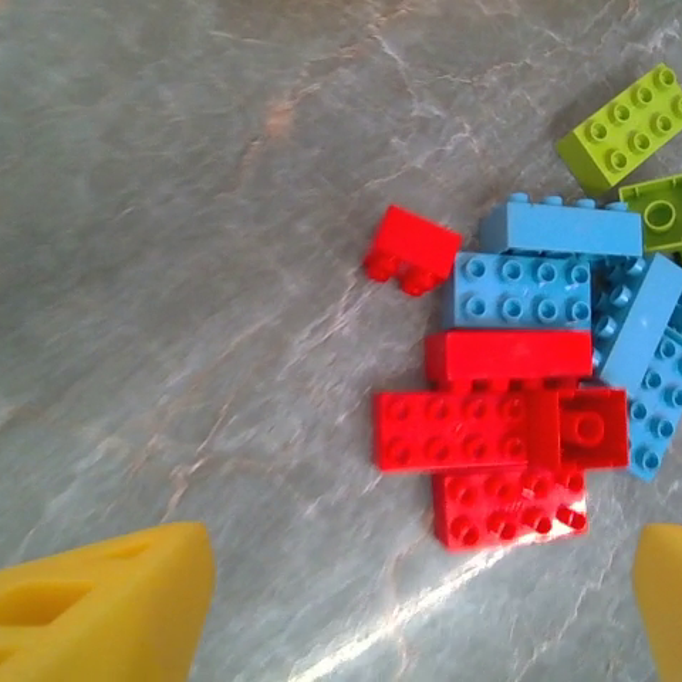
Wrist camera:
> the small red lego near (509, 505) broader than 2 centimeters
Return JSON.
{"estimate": true}
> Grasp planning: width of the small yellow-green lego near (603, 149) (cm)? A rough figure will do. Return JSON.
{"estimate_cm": 3}
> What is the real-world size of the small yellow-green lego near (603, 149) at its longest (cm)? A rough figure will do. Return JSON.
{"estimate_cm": 7}
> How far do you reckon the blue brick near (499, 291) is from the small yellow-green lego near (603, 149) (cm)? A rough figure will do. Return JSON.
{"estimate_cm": 9}
